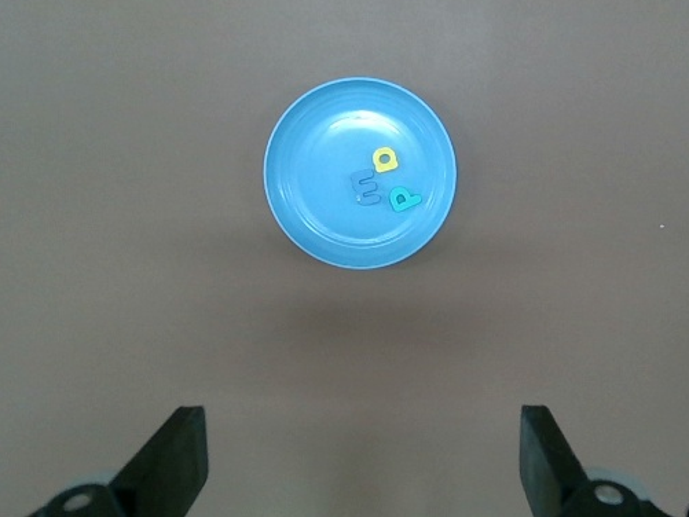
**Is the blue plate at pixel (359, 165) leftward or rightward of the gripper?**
left

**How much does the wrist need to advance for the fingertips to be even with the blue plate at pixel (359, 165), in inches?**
16.1 in

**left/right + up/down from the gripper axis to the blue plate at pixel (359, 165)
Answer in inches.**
1.3 in to the left, then 3.2 in up

